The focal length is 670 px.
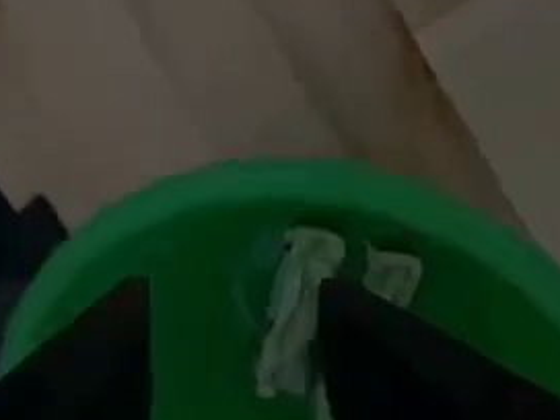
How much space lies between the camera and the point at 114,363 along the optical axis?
72 mm

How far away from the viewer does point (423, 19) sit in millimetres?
264

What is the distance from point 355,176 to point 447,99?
0.13 meters

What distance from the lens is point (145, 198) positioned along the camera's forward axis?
159 mm

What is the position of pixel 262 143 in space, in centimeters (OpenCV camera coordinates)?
(-0.8, -2.8, 28.6)

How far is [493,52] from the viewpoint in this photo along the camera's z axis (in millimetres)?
264

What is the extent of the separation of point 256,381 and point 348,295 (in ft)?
0.68

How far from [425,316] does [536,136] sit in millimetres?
84

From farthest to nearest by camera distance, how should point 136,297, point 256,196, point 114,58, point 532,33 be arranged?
point 114,58
point 532,33
point 256,196
point 136,297

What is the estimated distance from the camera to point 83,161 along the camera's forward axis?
0.987 ft

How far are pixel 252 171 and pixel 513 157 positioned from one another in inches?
6.05

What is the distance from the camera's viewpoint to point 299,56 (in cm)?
27.4

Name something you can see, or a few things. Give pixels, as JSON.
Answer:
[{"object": "pale candy", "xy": [307, 307]}]

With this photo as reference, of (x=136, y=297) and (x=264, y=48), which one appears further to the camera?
(x=264, y=48)

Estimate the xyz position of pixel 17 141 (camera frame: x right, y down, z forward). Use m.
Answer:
(-0.124, -0.033, 0.303)

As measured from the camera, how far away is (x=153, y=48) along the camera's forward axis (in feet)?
0.92

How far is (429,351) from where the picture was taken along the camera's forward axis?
81mm

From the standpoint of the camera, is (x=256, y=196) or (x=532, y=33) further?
(x=532, y=33)
